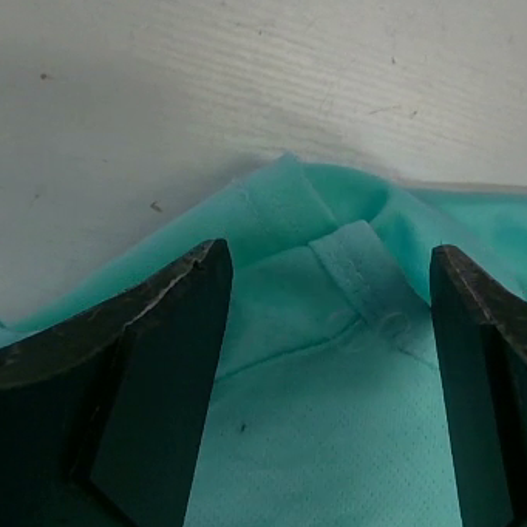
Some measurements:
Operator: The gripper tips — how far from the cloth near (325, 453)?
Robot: 6 centimeters.
